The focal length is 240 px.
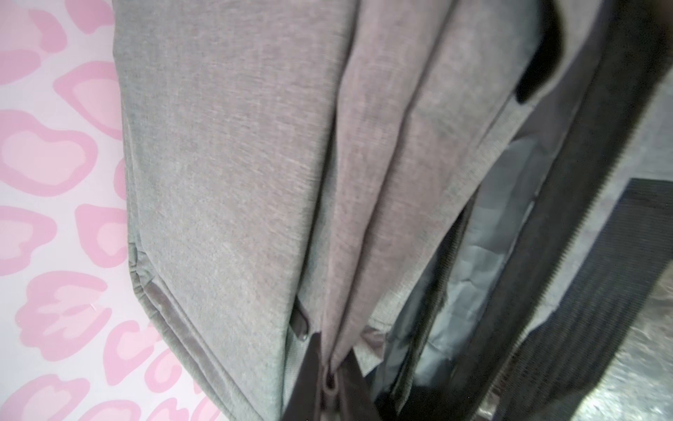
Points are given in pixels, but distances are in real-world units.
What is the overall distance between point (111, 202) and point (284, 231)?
269mm

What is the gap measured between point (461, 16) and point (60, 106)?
33.2 cm

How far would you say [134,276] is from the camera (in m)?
0.282

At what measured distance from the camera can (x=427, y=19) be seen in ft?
0.210

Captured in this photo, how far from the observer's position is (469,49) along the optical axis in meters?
0.064

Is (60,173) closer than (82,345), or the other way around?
(60,173)

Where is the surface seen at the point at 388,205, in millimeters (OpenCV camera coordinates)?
(22, -1, 86)

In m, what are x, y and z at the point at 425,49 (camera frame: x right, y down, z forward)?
(0.027, -0.042, 0.066)

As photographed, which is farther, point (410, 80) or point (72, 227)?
point (72, 227)

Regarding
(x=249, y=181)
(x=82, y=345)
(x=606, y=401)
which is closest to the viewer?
(x=249, y=181)

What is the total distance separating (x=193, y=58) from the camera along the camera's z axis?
0.132m

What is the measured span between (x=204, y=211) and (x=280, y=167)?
0.273 ft

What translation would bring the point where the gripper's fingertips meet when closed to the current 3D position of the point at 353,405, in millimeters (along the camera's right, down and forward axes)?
(6, -3, -35)

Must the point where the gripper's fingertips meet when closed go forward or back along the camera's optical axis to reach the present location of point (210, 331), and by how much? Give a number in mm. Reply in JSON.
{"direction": "forward", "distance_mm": 92}

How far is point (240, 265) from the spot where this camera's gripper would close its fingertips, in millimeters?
67

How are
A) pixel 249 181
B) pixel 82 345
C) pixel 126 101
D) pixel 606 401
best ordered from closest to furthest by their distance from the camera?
pixel 249 181 → pixel 606 401 → pixel 126 101 → pixel 82 345

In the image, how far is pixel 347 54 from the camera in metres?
0.077

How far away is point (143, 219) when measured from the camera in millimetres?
254

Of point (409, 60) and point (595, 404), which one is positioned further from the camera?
point (595, 404)

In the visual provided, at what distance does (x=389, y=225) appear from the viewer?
8.8 centimetres

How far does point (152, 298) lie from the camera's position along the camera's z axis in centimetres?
28.2

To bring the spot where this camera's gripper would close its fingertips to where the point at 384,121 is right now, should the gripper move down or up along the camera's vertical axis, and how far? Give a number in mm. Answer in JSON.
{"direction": "up", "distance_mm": 76}

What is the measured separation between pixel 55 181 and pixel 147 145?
0.106 m

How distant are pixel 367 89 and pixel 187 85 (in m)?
0.125

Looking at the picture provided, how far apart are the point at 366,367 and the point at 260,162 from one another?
95mm

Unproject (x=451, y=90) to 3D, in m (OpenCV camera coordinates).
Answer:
(0.035, -0.032, 0.068)

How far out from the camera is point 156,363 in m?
0.318
